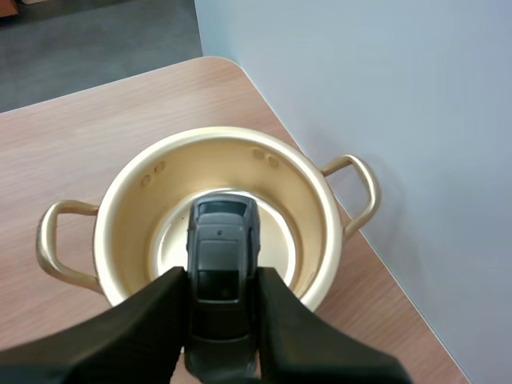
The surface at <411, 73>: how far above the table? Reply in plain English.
Measured up from the table, the surface at <411, 73> is at 15.4 centimetres.
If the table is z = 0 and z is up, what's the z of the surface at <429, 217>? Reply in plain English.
The surface at <429, 217> is 8.7 centimetres above the table.
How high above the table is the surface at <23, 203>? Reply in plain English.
Measured up from the table, the surface at <23, 203> is at 0.0 centimetres.
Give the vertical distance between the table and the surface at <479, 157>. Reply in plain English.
Relative to the table, the height of the surface at <479, 157> is 14.5 centimetres.
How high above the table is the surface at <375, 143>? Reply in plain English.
Relative to the table, the height of the surface at <375, 143> is 9.5 centimetres.
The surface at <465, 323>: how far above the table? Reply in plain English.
Relative to the table, the height of the surface at <465, 323> is 4.5 centimetres.
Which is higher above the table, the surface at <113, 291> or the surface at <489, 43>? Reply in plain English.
The one that's higher is the surface at <489, 43>.
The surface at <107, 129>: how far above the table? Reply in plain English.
Measured up from the table, the surface at <107, 129> is at 0.0 centimetres.
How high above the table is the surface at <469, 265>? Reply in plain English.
Measured up from the table, the surface at <469, 265> is at 8.6 centimetres.
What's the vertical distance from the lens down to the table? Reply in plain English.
The lens's height over the table is 26.2 centimetres.
